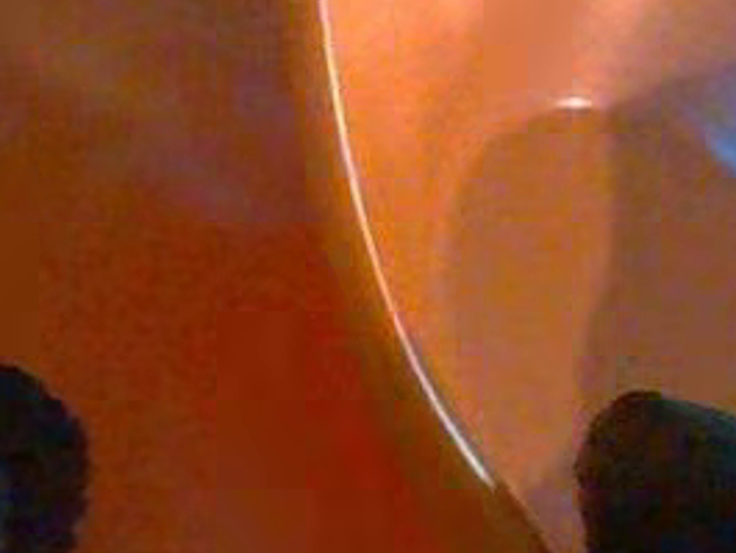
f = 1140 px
How much distance separates the camera from the spot at pixel x=20, y=432? Use millimetres. Number only.

81

How much distance separates the camera from the spot at pixel x=426, y=459? Use millimetres. Number only.

87

How much distance separates the camera from the spot at pixel x=476, y=473? Use millimetres. Number only.

87

How much distance separates the camera from the spot at pixel x=498, y=482? Use millimetres. Number only.

88

How much distance separates the camera from the spot at pixel x=484, y=51? Use millimetres. Number only.

159

How much distance separates the camera from the spot at pixel x=423, y=446? Use millimetres. Number only.

87

Depth estimate for the spot at pixel x=348, y=309, please. Use millimetres. Number only.

89

